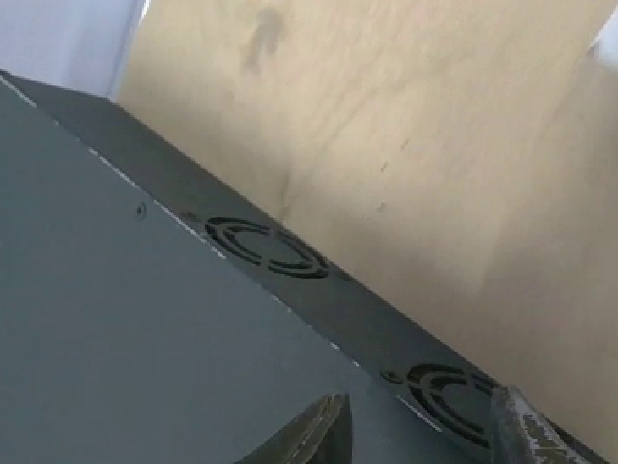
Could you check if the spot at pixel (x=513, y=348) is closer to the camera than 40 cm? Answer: Yes
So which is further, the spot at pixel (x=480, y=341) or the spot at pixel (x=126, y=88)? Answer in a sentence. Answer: Comparing the spot at pixel (x=126, y=88) and the spot at pixel (x=480, y=341), the more distant object is the spot at pixel (x=126, y=88).
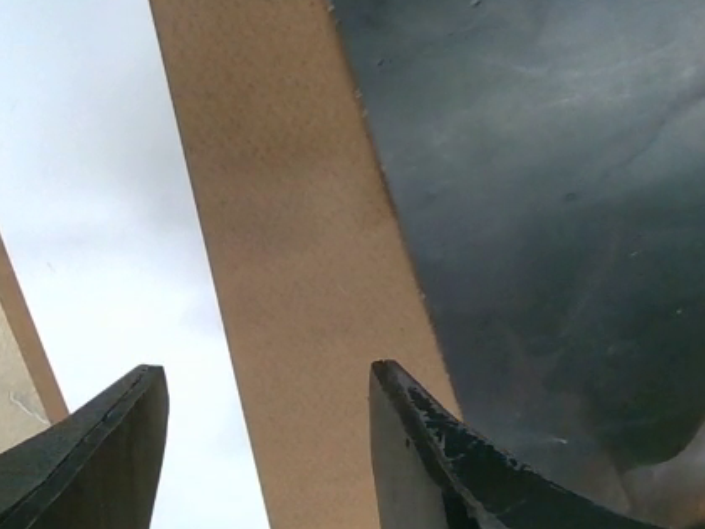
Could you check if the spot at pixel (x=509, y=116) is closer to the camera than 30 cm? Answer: Yes
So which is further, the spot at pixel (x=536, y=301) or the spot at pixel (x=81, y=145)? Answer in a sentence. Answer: Comparing the spot at pixel (x=81, y=145) and the spot at pixel (x=536, y=301), the more distant object is the spot at pixel (x=536, y=301).
